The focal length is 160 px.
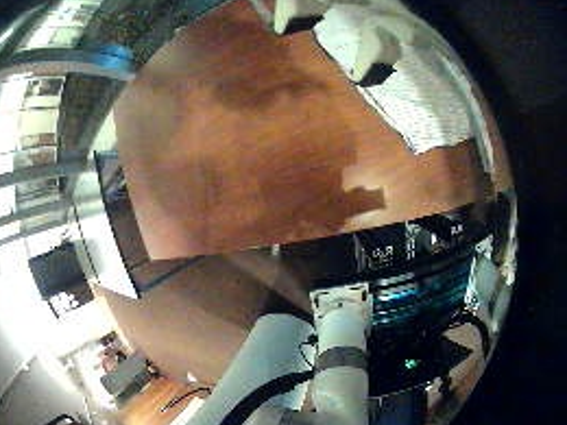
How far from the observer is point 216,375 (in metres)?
1.613

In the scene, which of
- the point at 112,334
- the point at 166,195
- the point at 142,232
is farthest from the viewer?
the point at 112,334

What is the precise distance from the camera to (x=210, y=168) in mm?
307

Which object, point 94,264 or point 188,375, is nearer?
point 94,264

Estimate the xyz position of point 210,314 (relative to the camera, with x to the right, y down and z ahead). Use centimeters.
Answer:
(-68.2, 105.3, 134.2)

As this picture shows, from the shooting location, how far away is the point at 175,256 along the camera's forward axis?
0.371 m

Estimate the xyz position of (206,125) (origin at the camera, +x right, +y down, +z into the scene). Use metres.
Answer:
(-0.146, -0.188, 0.294)

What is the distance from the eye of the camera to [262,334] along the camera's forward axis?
0.867 meters

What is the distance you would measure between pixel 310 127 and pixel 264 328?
112.5 centimetres

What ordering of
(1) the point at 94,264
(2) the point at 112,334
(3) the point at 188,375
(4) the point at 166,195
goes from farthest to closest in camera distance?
1. (2) the point at 112,334
2. (3) the point at 188,375
3. (1) the point at 94,264
4. (4) the point at 166,195

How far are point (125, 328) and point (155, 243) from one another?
5431 millimetres

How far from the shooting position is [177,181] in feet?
1.080

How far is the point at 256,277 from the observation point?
1.143 meters

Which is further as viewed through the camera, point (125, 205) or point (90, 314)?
point (90, 314)

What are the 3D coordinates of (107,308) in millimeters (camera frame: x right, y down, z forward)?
(-5310, 3066, 2551)

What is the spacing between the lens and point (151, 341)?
6.540ft

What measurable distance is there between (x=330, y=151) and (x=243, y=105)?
0.175 meters

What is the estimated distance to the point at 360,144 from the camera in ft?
0.826

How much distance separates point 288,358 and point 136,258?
6.924 feet

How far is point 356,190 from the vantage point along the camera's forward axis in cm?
26.5

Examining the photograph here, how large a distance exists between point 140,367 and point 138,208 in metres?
5.661

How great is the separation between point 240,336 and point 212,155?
1697 millimetres

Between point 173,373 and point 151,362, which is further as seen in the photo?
point 151,362
